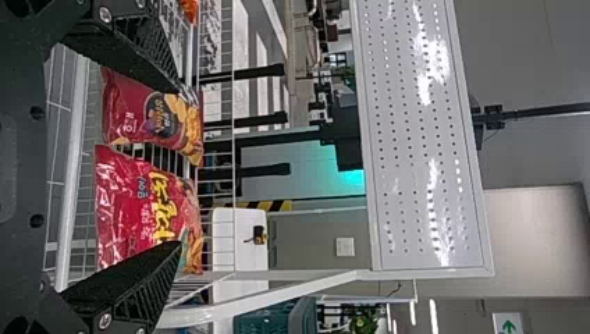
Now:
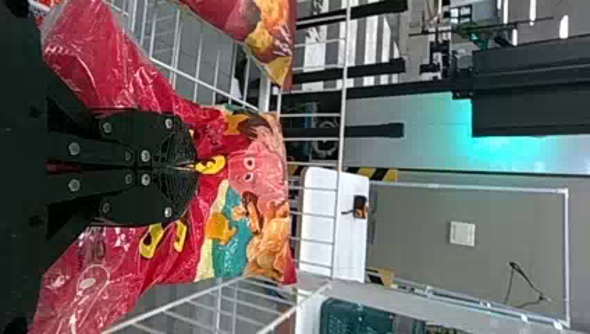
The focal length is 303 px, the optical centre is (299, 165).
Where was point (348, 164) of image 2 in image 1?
[249, 199]
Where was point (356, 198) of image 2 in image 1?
[256, 228]
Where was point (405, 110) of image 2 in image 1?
[289, 153]
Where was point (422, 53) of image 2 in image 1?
[308, 94]
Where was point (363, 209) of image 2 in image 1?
[262, 236]
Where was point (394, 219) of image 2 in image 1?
[292, 242]
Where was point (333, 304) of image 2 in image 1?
[242, 315]
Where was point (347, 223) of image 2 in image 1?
[249, 249]
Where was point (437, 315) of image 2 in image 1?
[286, 276]
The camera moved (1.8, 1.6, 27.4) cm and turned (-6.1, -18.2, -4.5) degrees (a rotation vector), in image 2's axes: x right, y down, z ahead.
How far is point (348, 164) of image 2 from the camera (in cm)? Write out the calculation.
Same point in image 1: (249, 199)
Lens distortion: small
Corrected for the turn = (249, 199) rotated by (6.1, 18.2, 4.5) degrees = (345, 166)
Shift in x = 345 - 348 = -3 px, too small to triangulate
Depth ≈ 193.7 cm
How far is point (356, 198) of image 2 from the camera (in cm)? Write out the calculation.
Same point in image 1: (256, 228)
Lens distortion: small
Corrected for the turn = (256, 228) rotated by (6.1, 18.2, 4.5) degrees = (349, 195)
Shift in x = 349 - 356 = -7 px, too small to triangulate
Depth ≈ 105.4 cm
